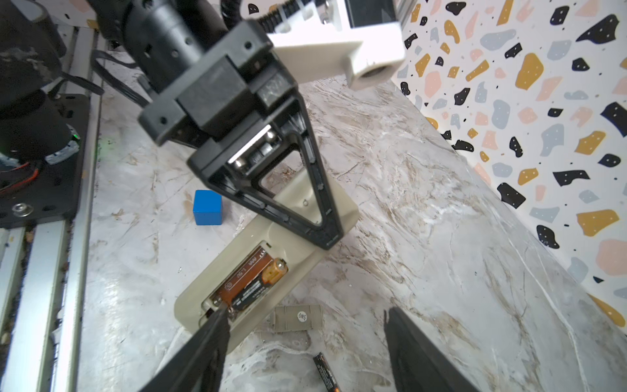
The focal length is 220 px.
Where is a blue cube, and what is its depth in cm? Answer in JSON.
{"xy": [207, 200], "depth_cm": 26.4}
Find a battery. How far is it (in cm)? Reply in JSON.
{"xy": [321, 362], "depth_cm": 22.3}
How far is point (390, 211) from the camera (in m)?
0.378
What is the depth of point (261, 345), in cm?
22.4
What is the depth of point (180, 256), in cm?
24.9
